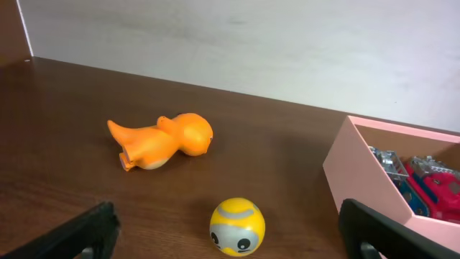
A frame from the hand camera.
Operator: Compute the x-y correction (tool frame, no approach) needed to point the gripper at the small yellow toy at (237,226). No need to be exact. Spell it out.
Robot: Right one centimetre, then down eleven centimetres.
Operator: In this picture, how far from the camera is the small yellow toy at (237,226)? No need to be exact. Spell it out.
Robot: Twenty-two centimetres.
